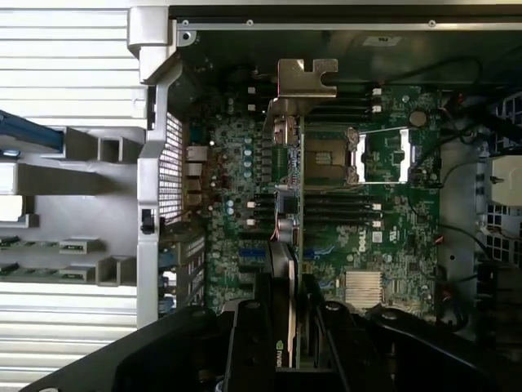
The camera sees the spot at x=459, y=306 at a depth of 381 mm.
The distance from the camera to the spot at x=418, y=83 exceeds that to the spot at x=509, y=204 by 78 mm.
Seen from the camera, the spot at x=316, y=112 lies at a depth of 389 mm.
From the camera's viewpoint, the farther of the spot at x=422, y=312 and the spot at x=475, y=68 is the spot at x=422, y=312.
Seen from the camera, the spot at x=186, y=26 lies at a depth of 247 mm.
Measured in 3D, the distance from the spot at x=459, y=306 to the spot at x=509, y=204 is 147 mm.
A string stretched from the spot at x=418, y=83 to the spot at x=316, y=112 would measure 126 mm.
